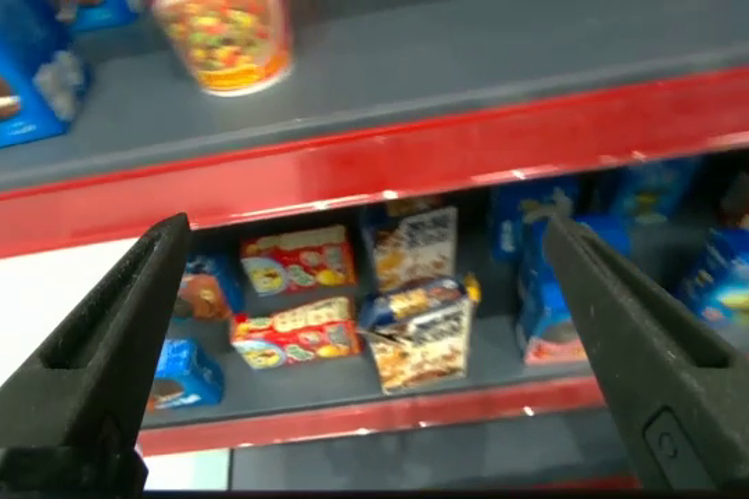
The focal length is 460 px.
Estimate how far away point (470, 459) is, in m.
0.816
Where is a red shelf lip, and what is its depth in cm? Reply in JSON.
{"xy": [706, 111], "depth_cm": 22.7}
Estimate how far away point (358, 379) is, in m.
0.556
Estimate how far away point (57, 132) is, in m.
0.270
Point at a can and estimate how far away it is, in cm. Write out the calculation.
Pixel: (228, 33)
Opposite edges: (174, 47), (290, 47)
Span in the image = 290 − 174 = 116 px
Physical span ≈ 6.6 cm
Depth = focal length × physical span / span in the image = 460 × 6.6 / 116 = 26.2 cm
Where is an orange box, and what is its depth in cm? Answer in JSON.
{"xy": [308, 333], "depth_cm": 52.9}
